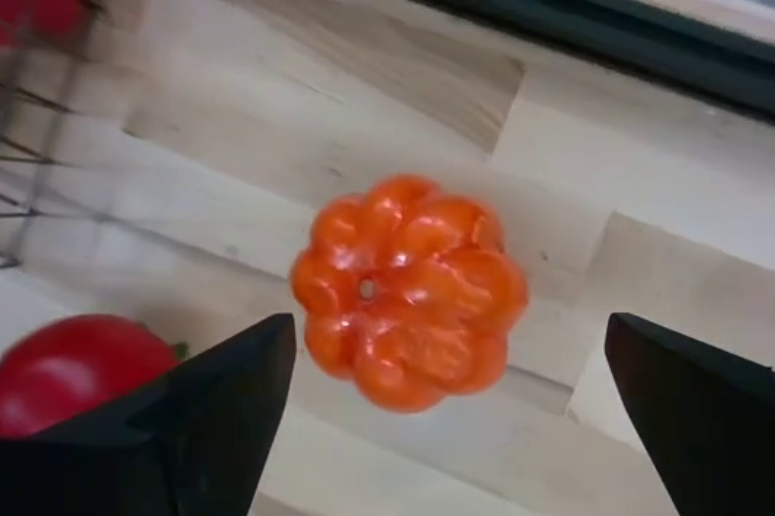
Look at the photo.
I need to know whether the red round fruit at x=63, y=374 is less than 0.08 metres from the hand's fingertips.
no
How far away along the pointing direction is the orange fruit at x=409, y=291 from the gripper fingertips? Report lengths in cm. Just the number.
3.3
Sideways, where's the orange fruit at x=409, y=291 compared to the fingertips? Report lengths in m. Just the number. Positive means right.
-0.013
